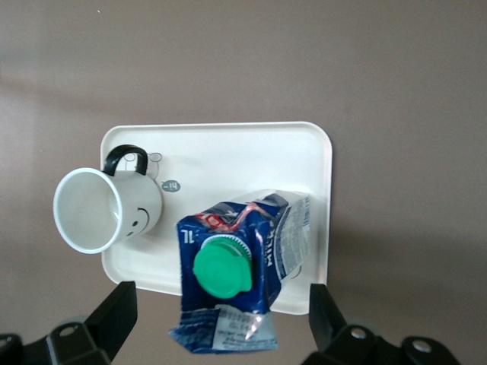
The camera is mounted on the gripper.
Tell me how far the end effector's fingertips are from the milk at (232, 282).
Approximately 1.1 centimeters.
